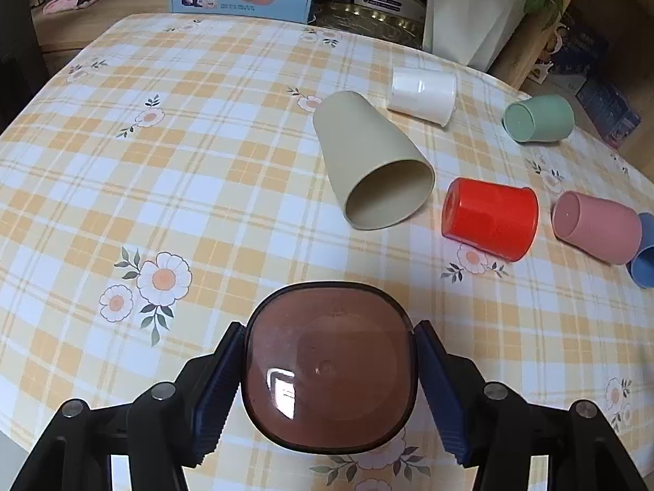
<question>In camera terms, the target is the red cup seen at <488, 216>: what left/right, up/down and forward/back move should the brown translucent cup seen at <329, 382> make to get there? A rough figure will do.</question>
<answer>5 inches right, 2 inches up, 5 inches forward</answer>
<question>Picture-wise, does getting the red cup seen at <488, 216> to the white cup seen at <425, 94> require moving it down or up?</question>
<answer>up</answer>
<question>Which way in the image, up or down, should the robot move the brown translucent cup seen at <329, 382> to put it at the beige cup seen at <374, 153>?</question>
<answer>up</answer>
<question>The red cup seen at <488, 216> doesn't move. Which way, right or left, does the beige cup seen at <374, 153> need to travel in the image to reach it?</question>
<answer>right</answer>
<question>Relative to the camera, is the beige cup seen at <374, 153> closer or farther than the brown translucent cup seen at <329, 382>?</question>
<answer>farther</answer>
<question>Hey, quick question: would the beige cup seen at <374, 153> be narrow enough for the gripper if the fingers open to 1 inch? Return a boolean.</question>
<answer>false</answer>
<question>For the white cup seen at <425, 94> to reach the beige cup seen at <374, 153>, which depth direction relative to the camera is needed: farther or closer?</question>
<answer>closer</answer>
